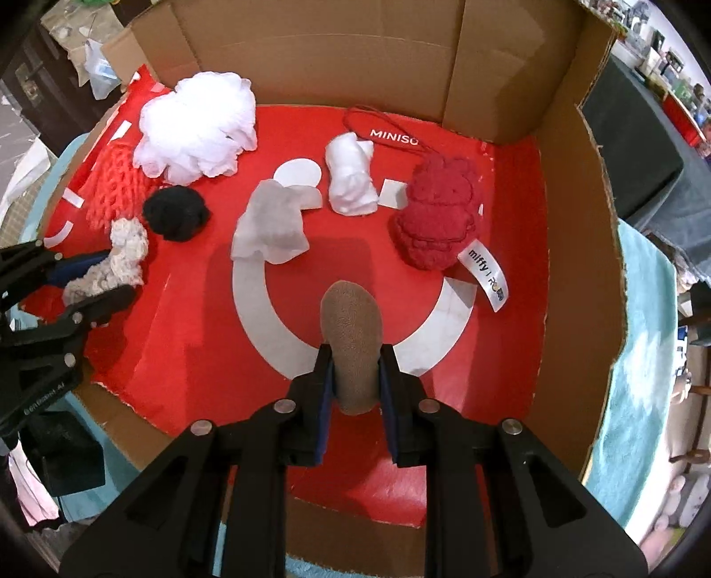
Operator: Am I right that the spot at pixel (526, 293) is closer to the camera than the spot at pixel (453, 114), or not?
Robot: Yes.
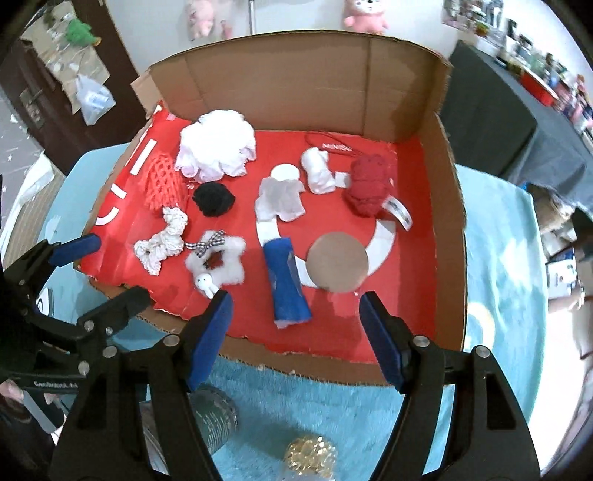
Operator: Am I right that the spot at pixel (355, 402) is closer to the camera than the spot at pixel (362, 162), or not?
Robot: Yes.
